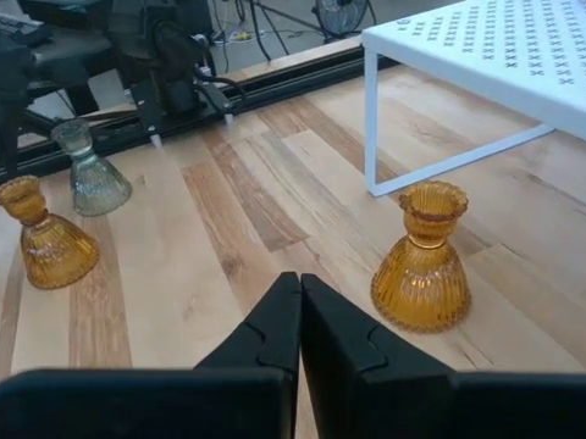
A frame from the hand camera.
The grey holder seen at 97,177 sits 413 mm from the camera.
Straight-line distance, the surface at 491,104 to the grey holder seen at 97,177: 478 mm.
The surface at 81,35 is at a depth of 798 mm.
